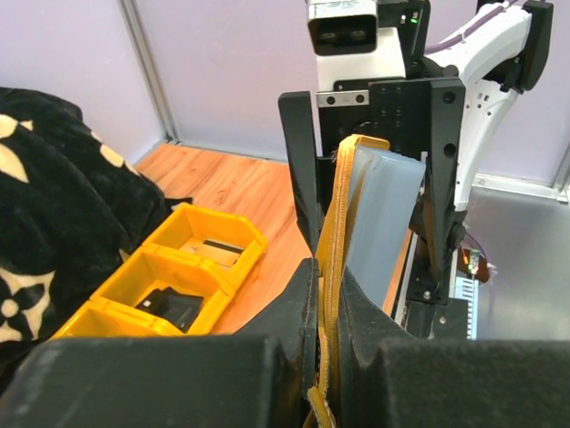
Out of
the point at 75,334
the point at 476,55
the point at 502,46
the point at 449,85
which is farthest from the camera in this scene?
the point at 75,334

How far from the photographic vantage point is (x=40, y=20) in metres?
0.801

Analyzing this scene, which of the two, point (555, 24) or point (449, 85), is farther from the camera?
point (555, 24)

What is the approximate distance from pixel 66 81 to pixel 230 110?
1.182ft

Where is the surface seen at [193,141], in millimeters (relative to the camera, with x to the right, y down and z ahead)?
(-259, -208, 1178)

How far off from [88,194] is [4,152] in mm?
123

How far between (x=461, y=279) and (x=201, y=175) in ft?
2.085

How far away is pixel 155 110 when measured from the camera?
1118mm

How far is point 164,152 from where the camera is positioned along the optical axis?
1.078 metres

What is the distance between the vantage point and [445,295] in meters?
0.643

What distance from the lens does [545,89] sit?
0.710m

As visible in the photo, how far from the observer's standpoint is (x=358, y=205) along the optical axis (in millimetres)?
163

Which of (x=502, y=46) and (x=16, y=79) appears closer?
(x=502, y=46)

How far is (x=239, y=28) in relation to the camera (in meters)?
0.898

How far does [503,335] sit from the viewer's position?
1.903 feet

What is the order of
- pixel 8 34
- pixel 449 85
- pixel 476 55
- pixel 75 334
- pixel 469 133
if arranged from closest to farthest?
pixel 449 85
pixel 476 55
pixel 469 133
pixel 75 334
pixel 8 34

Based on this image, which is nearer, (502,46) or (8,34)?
(502,46)

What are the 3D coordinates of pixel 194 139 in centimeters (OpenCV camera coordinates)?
(-25.5, -21.4, 116.8)

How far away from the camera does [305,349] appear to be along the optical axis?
76mm

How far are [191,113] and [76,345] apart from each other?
1.134 m

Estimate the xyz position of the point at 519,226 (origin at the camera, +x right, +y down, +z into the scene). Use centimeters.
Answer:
(47.5, 2.6, 74.6)

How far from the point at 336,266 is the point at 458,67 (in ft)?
1.172

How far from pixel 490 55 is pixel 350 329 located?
0.464 m
